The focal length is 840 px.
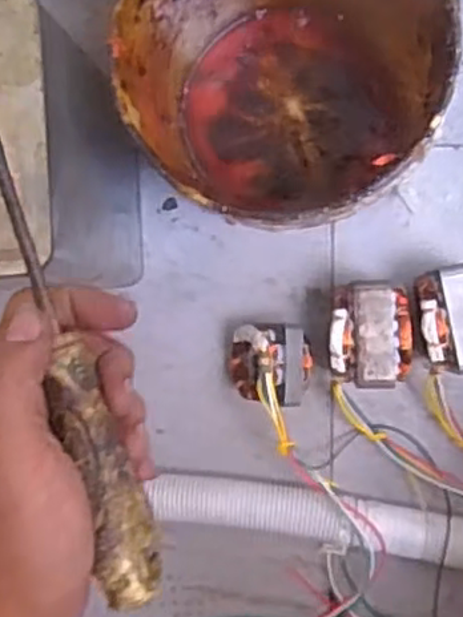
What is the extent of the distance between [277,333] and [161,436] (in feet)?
0.400

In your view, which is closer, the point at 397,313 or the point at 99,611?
the point at 397,313

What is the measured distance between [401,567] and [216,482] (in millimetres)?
152

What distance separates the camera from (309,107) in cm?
64.0

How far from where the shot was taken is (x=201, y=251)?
679 mm

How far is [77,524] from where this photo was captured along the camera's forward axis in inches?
11.77

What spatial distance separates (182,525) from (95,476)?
0.330 meters

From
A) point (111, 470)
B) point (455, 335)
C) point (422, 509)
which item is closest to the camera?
point (111, 470)

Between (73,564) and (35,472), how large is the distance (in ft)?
0.125

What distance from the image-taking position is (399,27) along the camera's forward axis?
57.1cm

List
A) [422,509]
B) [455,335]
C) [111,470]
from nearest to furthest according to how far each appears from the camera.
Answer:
1. [111,470]
2. [455,335]
3. [422,509]

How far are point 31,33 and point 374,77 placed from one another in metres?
0.309

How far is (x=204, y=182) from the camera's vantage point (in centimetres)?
66.2

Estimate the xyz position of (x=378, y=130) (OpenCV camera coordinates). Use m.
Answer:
(0.115, -0.139, 0.651)

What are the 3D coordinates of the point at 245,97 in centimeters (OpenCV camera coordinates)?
(1.1, -16.7, 65.3)

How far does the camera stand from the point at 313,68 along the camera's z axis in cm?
64.1

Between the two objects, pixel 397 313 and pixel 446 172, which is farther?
pixel 446 172

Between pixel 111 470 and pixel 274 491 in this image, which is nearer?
pixel 111 470

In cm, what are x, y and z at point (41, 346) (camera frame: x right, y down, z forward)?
(-7.0, 1.4, 31.0)

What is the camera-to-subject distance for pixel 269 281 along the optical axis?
0.671 metres

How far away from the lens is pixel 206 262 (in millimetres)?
680

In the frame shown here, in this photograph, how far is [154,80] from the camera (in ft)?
1.810

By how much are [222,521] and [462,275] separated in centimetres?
25.0
